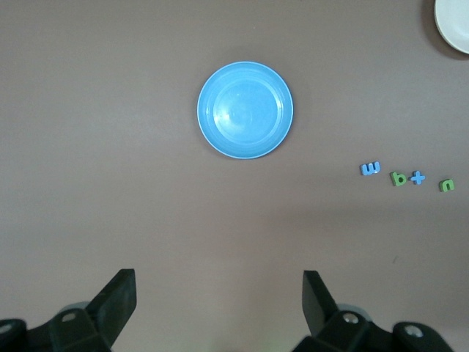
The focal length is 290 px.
How far from the camera would you say the blue plate is in cm?
The camera sees the blue plate at a depth of 60.8 cm.
Does the blue plate fit in 10 cm of space side to side? True or false?
False
